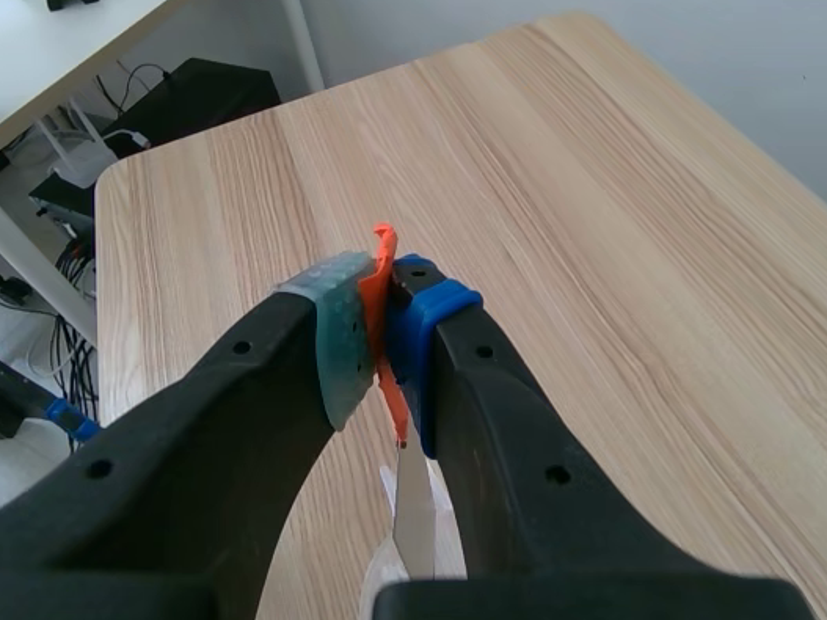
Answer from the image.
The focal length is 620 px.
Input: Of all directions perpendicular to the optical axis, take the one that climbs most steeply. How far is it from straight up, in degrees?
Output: 54
